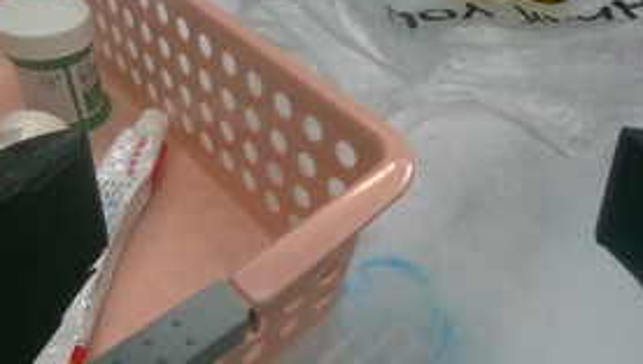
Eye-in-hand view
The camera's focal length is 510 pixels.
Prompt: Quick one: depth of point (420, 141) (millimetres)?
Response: Around 269 mm

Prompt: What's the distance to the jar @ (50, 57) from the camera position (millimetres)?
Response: Around 214 mm

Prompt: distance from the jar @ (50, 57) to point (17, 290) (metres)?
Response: Around 0.180 m

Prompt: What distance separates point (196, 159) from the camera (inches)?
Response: Around 9.3 in

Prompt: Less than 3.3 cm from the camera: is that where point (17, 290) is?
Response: No

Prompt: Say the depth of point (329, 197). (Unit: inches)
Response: Around 6.8 in

